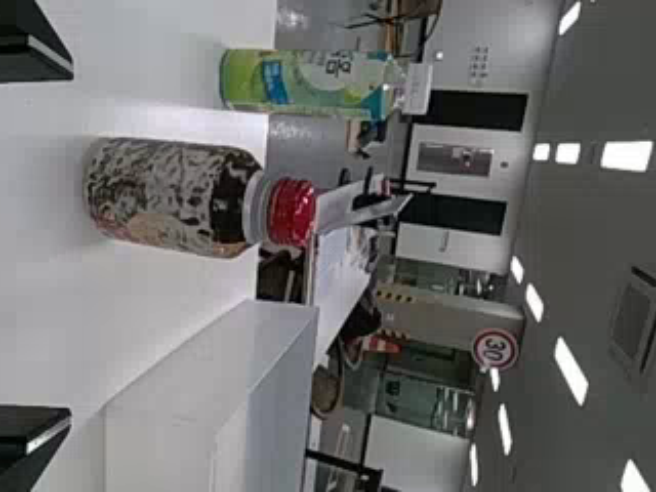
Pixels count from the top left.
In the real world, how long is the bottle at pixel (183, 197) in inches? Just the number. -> 5.2
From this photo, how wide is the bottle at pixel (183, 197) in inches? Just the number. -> 2.3
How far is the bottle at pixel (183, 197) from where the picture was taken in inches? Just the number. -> 9.2
